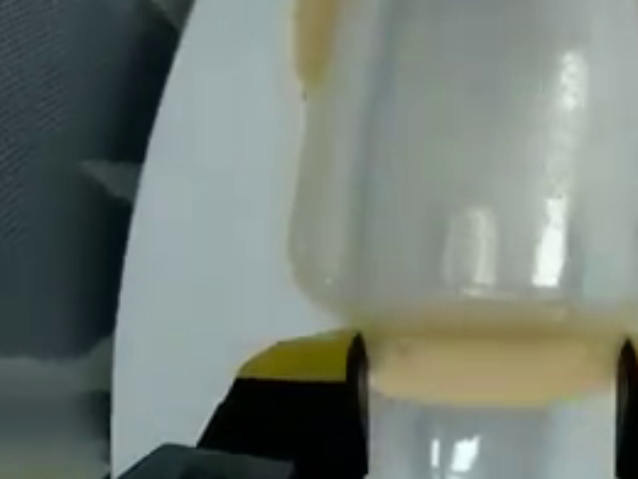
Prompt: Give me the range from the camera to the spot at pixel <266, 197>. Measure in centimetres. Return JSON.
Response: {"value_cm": 27.8}

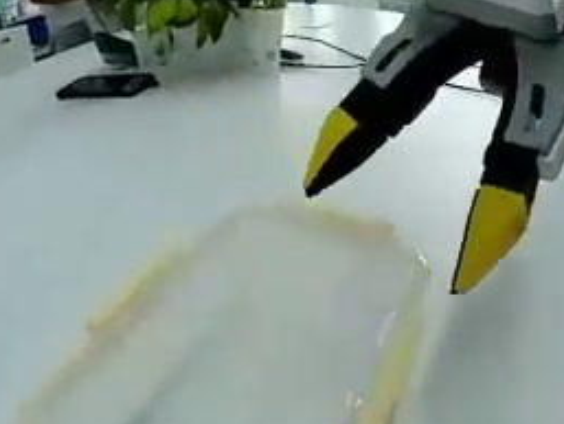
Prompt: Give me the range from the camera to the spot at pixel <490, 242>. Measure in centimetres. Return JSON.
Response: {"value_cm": 17.8}

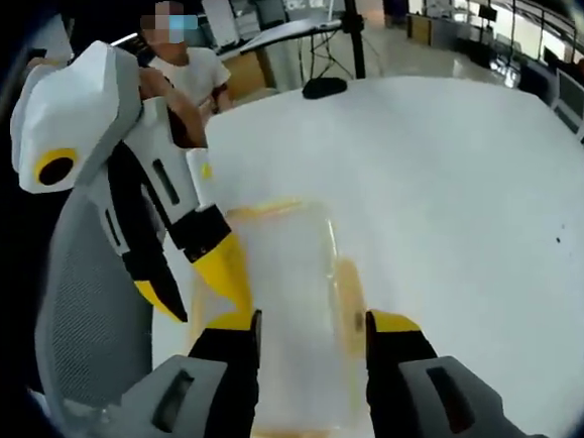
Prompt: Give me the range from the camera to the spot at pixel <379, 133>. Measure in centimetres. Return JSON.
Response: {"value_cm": 29.5}

